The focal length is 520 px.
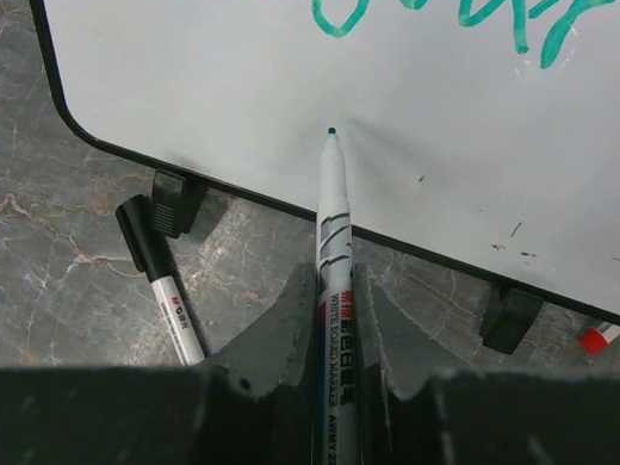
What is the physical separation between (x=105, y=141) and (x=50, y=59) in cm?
3.9

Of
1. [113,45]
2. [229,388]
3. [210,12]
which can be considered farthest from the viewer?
[113,45]

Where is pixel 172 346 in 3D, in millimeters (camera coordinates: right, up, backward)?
(-63, -52, -244)

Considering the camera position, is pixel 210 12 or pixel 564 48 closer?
pixel 564 48

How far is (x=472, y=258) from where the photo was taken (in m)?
0.210

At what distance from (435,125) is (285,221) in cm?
9.4

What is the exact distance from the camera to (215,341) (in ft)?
0.795

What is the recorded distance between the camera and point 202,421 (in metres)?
0.033

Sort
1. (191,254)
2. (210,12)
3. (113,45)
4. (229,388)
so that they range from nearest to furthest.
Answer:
1. (229,388)
2. (210,12)
3. (113,45)
4. (191,254)

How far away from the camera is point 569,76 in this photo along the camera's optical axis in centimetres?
14.9

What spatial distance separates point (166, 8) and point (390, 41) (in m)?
0.079

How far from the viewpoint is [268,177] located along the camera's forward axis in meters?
0.215

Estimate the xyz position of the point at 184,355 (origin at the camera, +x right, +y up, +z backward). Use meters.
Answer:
(-0.055, -0.055, -0.235)

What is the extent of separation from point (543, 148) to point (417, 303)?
0.095m

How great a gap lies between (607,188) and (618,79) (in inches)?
1.61

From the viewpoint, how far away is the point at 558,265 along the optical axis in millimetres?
199

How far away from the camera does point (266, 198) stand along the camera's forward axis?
0.734ft

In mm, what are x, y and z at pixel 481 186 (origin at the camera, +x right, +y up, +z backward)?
(63, 17, -186)

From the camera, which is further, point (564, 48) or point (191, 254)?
point (191, 254)

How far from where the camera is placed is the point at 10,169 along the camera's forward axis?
26.3 centimetres

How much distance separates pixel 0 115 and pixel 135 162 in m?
0.088

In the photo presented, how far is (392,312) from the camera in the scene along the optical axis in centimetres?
10.1

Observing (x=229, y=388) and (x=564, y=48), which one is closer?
(x=229, y=388)
